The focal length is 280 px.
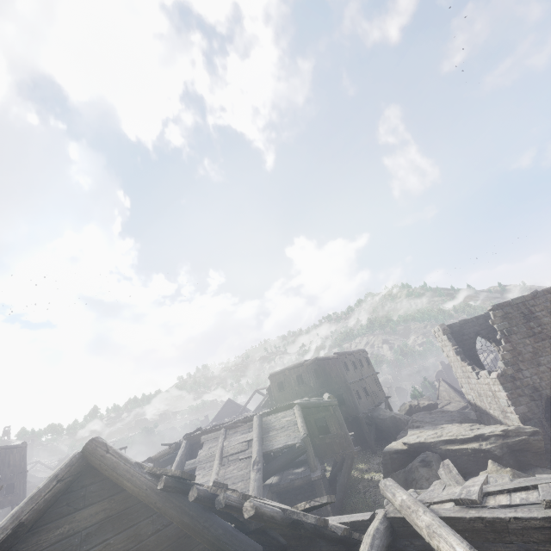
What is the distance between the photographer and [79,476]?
225 inches

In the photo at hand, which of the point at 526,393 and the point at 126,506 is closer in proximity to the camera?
the point at 126,506

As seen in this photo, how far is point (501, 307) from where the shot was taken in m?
18.1

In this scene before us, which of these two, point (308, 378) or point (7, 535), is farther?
point (308, 378)

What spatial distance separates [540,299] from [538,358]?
12.6 feet

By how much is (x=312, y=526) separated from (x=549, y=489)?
4673mm

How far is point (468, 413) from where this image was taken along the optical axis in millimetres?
29484

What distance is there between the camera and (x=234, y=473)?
42.4ft

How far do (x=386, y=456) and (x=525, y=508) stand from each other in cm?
1416

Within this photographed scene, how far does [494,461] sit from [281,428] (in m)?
10.9

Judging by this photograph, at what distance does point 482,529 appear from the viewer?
5168 mm

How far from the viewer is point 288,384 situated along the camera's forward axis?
88.0 ft

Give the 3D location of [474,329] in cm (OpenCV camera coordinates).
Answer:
(1657, 447, 2291)

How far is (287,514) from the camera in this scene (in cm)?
461

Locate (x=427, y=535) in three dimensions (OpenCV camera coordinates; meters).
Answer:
(2.59, 4.43, 4.70)

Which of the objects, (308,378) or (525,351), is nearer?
(525,351)

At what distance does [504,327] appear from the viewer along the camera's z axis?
693 inches

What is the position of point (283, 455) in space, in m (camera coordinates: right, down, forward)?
(0.41, 9.03, 13.86)

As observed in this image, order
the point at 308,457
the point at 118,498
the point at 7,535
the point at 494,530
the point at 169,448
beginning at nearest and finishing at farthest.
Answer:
the point at 7,535 → the point at 494,530 → the point at 118,498 → the point at 308,457 → the point at 169,448

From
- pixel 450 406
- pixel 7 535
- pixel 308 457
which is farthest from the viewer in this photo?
pixel 450 406

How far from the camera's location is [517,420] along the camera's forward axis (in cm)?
1602

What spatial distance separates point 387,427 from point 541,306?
15.3 m

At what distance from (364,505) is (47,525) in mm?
15218
